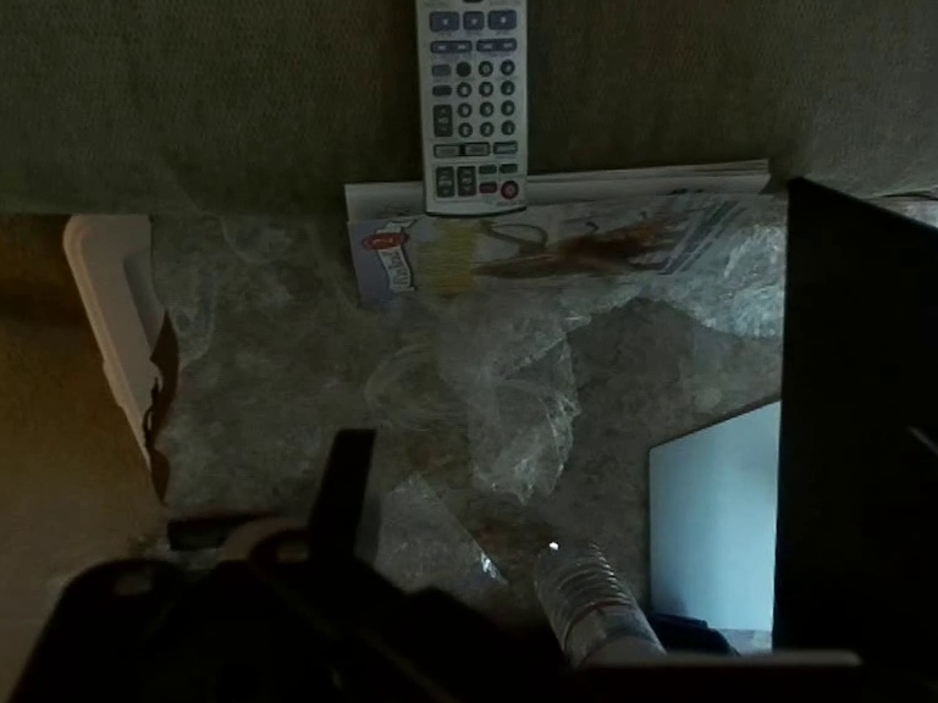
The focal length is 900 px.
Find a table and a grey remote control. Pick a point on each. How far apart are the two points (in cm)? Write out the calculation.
Table: at (646, 352), depth ≈ 66.9 cm
Grey remote control: at (470, 56), depth ≈ 41.2 cm
Difference across the image ≈ 19.4 cm
Depth difference = 66.9 - 41.2 = 25.7 cm
Straight-line distance = √(difference across the image² + depth difference²) = √(19.4² + 25.7²) = 32.2 cm
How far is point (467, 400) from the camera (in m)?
0.656
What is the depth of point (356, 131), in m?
0.445
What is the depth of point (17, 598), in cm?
127.7
